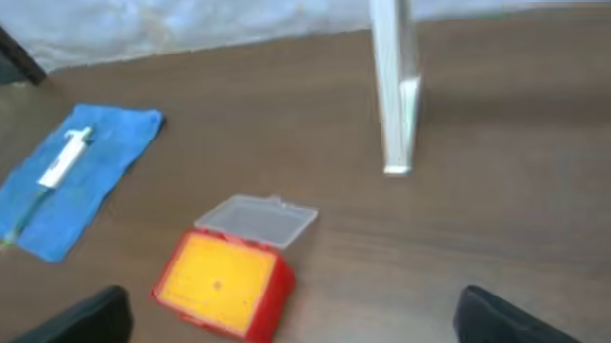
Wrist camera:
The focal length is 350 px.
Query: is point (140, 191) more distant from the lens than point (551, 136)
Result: Yep
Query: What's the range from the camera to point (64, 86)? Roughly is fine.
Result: About 86 centimetres.
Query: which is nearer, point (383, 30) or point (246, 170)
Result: Point (383, 30), I think.
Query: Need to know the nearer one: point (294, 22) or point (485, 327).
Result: Point (485, 327) is nearer.
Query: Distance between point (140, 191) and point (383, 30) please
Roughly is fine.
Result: Just about 43 centimetres.
